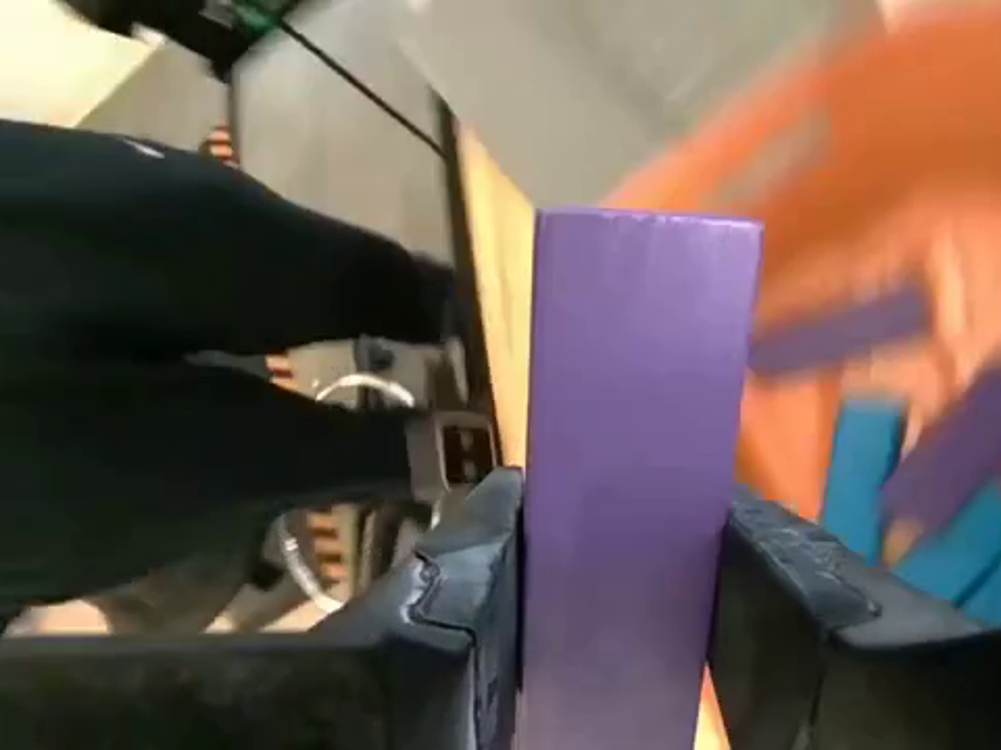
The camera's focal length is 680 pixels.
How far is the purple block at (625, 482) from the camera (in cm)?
8.3
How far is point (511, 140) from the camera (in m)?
0.436
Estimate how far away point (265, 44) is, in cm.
62.0
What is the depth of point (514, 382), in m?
0.416
